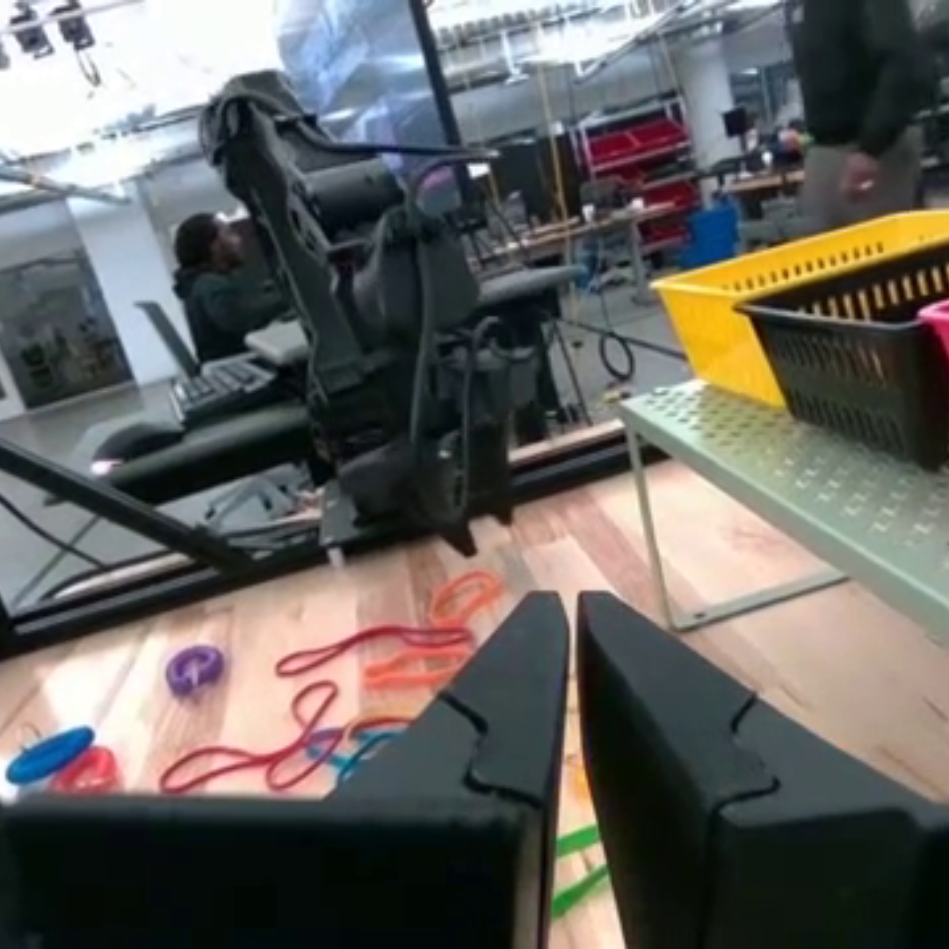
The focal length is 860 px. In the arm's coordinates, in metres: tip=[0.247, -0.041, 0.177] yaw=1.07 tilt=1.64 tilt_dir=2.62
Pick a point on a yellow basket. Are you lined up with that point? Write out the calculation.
Yellow basket: pixel (702, 293)
Going straight down, the gripper lands: below the image
Offset right in the image ≈ 0.088 m
Offset up in the image ≈ 0.300 m
Image right, in the arm's axes = (cos(yaw), sin(yaw)) = (cos(1.07), sin(1.07)) = (0.480, 0.877)
Image up, in the arm's axes = (-sin(yaw), cos(yaw)) = (-0.877, 0.480)
Move = offset right * image right + offset up * image up = 0.088 * (0.480, 0.877) + 0.300 * (-0.877, 0.480) = (-0.221, 0.221) m
Target = tip + move = (0.247, -0.041) + (-0.221, 0.221) = (0.026, 0.180) m
Distance to move = sqrt((-0.221)^2 + 0.221^2) = 0.313 m
Lined up (within 0.02 m)? 0.313 >= 0.02, so no
